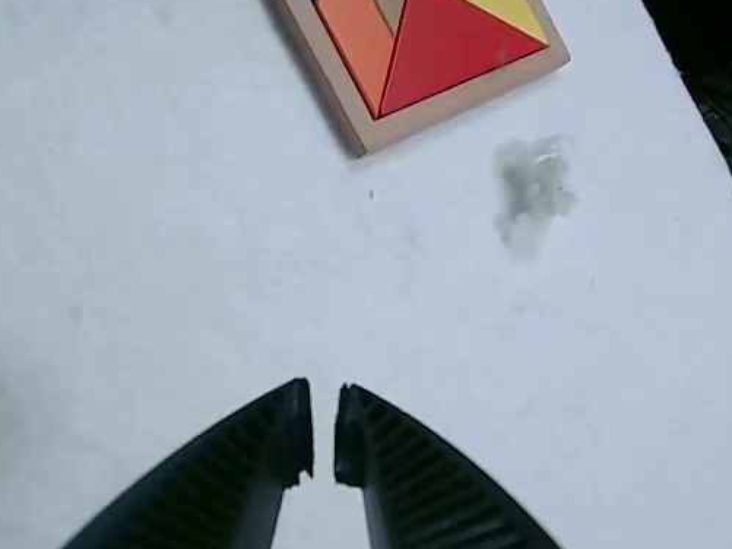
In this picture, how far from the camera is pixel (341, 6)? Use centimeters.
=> 26.7 cm
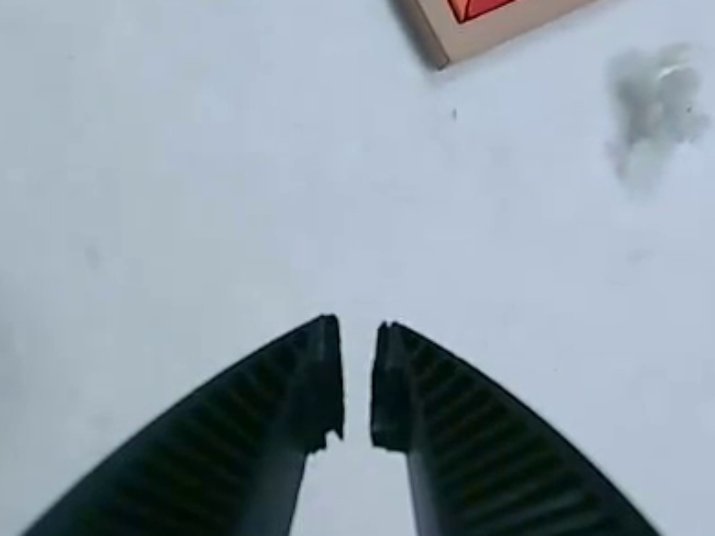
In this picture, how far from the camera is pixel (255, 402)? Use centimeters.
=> 11.6 cm
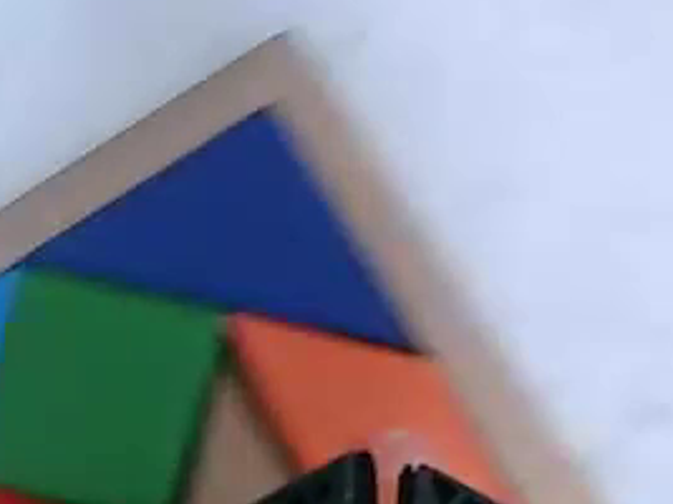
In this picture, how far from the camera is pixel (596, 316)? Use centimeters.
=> 18.6 cm
